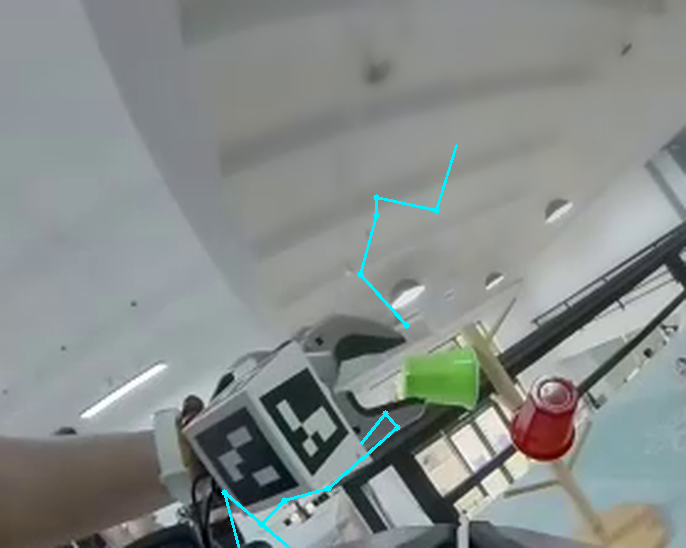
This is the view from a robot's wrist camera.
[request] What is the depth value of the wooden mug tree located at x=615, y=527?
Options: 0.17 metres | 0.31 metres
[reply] 0.31 metres
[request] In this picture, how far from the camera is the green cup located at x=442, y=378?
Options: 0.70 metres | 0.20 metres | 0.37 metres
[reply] 0.37 metres
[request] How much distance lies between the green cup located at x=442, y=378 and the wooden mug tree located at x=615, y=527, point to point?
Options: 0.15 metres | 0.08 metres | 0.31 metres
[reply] 0.31 metres
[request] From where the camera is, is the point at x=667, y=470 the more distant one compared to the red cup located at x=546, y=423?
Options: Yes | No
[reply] Yes
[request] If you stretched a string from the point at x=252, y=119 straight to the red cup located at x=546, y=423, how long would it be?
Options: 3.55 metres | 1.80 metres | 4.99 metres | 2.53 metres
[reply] 3.55 metres
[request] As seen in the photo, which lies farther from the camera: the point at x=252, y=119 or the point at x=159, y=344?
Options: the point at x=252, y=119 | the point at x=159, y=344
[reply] the point at x=159, y=344
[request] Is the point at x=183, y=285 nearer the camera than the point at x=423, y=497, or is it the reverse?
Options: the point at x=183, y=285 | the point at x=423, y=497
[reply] the point at x=423, y=497
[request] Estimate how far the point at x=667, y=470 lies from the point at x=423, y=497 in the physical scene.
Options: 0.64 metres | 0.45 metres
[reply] 0.64 metres
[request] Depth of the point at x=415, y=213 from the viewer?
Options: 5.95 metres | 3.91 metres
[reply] 5.95 metres
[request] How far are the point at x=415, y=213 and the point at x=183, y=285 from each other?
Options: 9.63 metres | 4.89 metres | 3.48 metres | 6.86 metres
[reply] 3.48 metres
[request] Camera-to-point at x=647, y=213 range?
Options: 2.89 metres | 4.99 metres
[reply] 4.99 metres
